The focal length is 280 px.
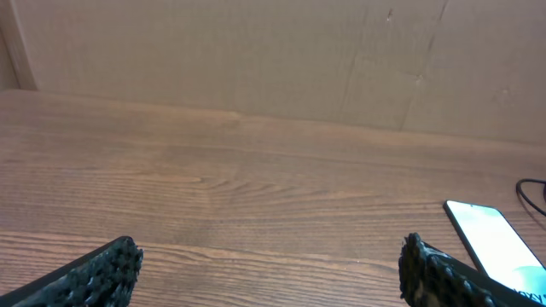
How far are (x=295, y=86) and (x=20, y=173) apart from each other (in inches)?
18.88

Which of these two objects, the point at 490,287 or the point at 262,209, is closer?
the point at 490,287

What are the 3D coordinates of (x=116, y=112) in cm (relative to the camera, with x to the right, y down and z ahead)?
(-31.5, -8.2, 55.2)

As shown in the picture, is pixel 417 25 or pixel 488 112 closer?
pixel 417 25

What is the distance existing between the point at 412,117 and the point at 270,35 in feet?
1.19

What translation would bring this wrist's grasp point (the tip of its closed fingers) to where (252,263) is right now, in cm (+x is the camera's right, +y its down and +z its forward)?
(-2.1, 7.9, 19.1)

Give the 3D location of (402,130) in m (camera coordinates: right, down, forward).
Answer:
(0.295, -0.055, 0.636)

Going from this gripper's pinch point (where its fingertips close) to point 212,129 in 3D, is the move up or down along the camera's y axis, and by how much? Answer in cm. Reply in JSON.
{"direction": "up", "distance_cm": 8.1}

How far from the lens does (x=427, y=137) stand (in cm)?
61.3

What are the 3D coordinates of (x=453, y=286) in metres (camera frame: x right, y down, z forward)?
(0.047, 0.035, 0.071)

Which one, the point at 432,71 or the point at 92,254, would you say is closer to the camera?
the point at 92,254

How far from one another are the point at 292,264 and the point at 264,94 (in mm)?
401

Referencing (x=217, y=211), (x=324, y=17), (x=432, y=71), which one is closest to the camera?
(x=217, y=211)

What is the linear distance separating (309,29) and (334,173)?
0.953 feet

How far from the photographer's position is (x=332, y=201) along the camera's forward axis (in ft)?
1.27

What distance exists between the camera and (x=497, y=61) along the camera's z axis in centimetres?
56.3

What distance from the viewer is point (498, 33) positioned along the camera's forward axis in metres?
0.54

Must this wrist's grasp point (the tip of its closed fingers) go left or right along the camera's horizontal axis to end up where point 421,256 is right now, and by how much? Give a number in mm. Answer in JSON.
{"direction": "right", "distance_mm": 47}

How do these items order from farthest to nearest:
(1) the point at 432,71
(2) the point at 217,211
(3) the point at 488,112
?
(3) the point at 488,112
(1) the point at 432,71
(2) the point at 217,211

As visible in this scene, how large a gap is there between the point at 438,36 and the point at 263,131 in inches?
15.53

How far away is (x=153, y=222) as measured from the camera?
0.32 metres

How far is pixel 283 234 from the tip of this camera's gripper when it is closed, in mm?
238

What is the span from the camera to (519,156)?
582 millimetres

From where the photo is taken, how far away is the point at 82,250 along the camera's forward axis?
0.28 metres

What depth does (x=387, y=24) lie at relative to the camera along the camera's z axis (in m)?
0.53

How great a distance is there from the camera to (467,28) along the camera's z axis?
0.53 m

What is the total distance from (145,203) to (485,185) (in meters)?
0.53
